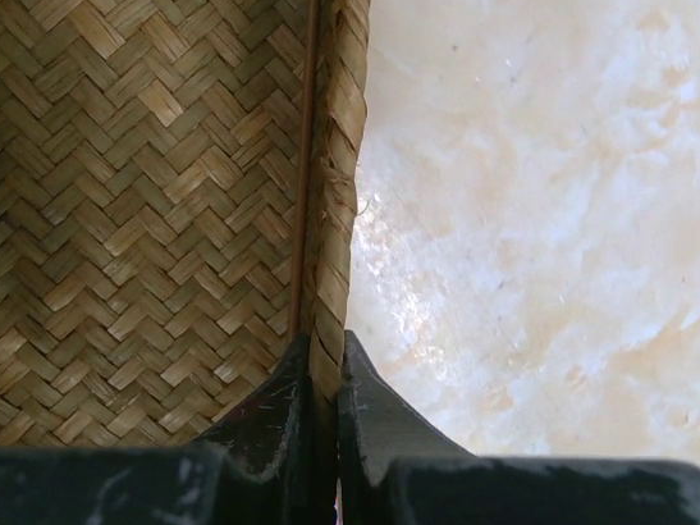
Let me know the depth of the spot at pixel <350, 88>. About 3.7 inches.
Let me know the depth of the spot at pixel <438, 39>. About 6.1 inches.
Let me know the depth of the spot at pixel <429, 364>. About 6.9 inches.
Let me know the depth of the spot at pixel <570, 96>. About 6.7 inches.
